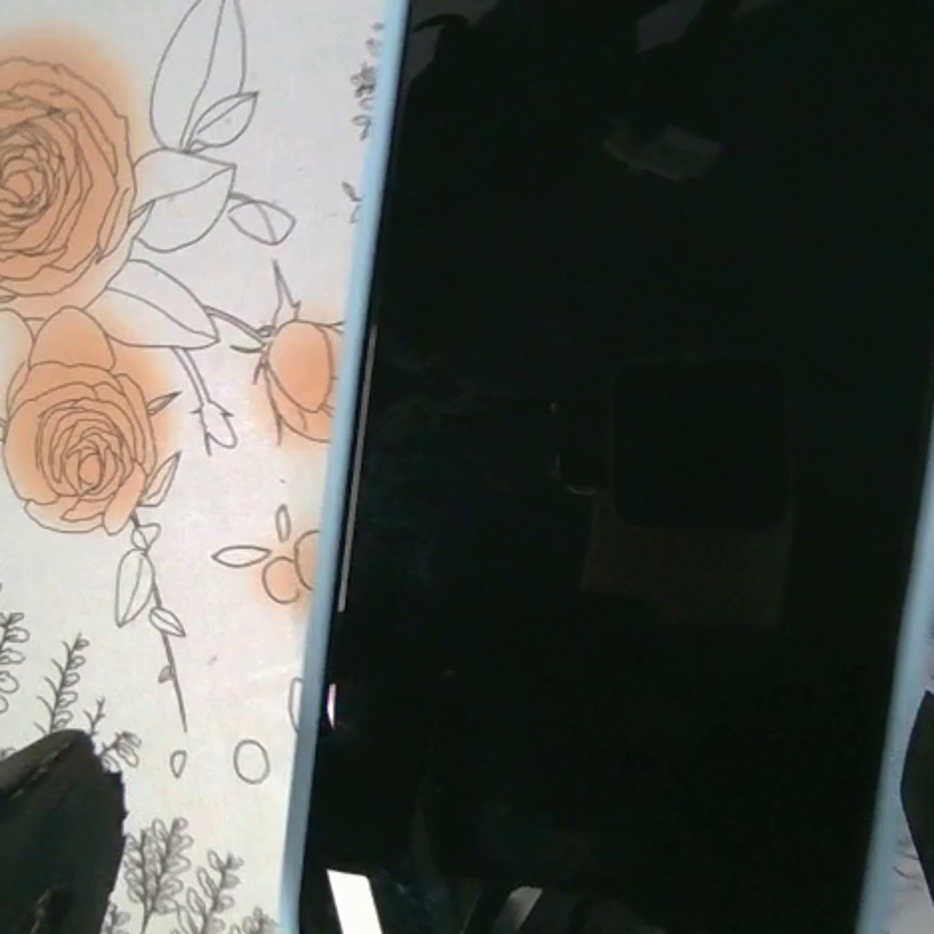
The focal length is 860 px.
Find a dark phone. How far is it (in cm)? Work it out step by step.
Location: (667, 236)
Edge pixels: (370, 409), (922, 496)
Apparent span = sqrt((922 - 370)**2 + (496 - 409)**2) = 559 px
Actual span ~ 7.4 cm
Distance from the camera = focal length * actual span / apparent span = 860 * 7.4 / 559 = 11.4 cm
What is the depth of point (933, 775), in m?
0.098
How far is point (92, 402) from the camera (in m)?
0.130
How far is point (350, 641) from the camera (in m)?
0.121
